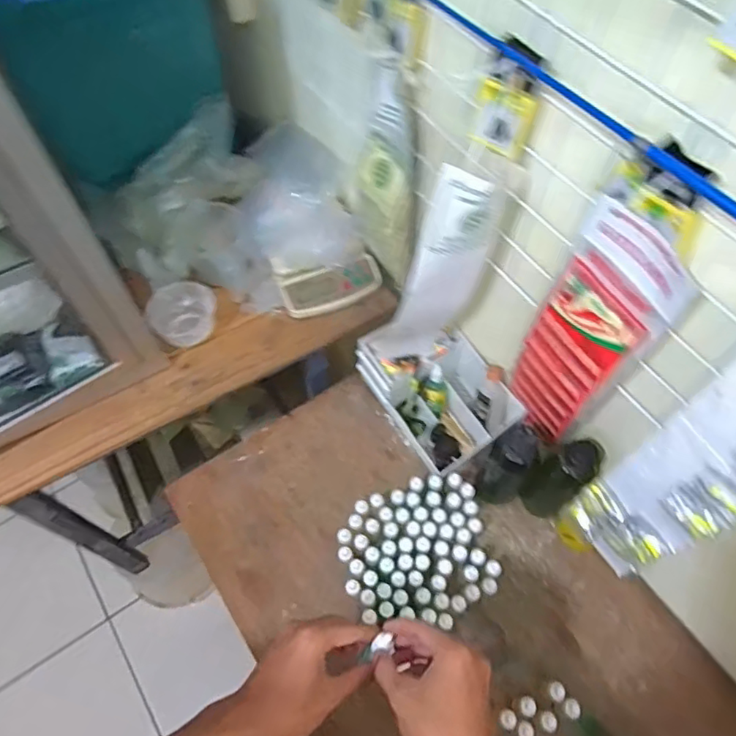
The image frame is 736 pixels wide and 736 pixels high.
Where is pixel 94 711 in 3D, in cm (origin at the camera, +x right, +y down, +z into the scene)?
(-65.0, 81.5, 135.7)

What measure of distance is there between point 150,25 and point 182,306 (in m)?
0.39

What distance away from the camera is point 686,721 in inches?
27.80

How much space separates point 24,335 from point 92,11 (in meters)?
0.44

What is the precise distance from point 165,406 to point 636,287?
2.084 feet

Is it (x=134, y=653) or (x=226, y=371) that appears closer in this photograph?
(x=226, y=371)

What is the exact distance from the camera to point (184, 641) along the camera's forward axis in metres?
1.42

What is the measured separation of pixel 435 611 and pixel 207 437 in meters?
0.72

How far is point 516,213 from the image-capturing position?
625 millimetres

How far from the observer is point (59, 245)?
0.61 m

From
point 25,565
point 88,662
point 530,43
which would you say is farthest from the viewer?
point 25,565

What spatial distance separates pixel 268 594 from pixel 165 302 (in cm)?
45.0

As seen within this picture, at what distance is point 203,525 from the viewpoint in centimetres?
82.2

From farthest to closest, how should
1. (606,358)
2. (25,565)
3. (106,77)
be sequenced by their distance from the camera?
(25,565), (106,77), (606,358)

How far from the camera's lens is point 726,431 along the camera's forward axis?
1.563ft

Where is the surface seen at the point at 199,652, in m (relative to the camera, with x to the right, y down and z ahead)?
(-0.420, 0.710, 1.424)

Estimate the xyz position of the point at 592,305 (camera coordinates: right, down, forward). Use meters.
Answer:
(0.219, -0.061, 0.558)

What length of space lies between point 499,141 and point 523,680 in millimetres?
649

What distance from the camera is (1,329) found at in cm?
76.9

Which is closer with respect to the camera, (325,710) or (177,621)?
(325,710)

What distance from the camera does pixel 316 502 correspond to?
0.84 m

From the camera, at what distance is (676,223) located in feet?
1.47

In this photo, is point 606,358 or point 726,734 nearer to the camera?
point 606,358
